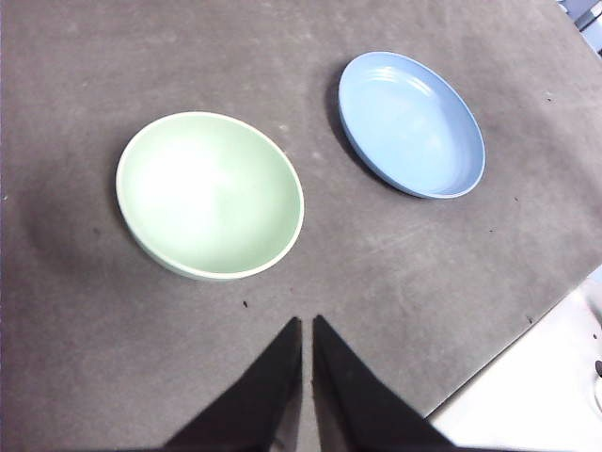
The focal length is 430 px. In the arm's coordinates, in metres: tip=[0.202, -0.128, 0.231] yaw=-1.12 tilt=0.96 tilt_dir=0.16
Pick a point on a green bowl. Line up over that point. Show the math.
Green bowl: at (210, 195)
Spot straight below the gripper: (194, 422)
Offset right in the image ≈ -0.013 m (measured parallel to the ground, though from here the point appears right of the landing spot)
Offset up in the image ≈ 0.174 m
Image right, in the arm's axes = (cos(yaw), sin(yaw)) = (cos(-1.12), sin(-1.12)) = (0.436, -0.900)
Image up, in the arm's axes = (-sin(yaw), cos(yaw)) = (0.900, 0.436)
Move = offset right · image right + offset up · image up = -0.013 · (0.436, -0.900) + 0.174 · (0.900, 0.436) = (0.151, 0.088) m
Target = tip + move = (0.202, -0.128) + (0.151, 0.088) = (0.353, -0.040) m
Length of the move = √(0.151² + 0.088²) = 0.175 m
Lined up before the move (within 0.02 m)? 0.175 ≥ 0.02, so no
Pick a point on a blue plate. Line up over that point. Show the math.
Blue plate: at (408, 124)
Spot straight below the gripper: (194, 422)
Offset right in the image ≈ 0.213 m
Offset up in the image ≈ 0.338 m
Image right, in the arm's axes = (cos(yaw), sin(yaw)) = (cos(-1.12), sin(-1.12)) = (0.436, -0.900)
Image up, in the arm's axes = (-sin(yaw), cos(yaw)) = (0.900, 0.436)
Move = offset right · image right + offset up · image up = 0.213 · (0.436, -0.900) + 0.338 · (0.900, 0.436) = (0.397, -0.044) m
Target = tip + move = (0.202, -0.128) + (0.397, -0.044) = (0.599, -0.172) m
Length of the move = √(0.397² + (-0.044)²) = 0.399 m
Lined up before the move (within 0.02 m)? 0.399 ≥ 0.02, so no
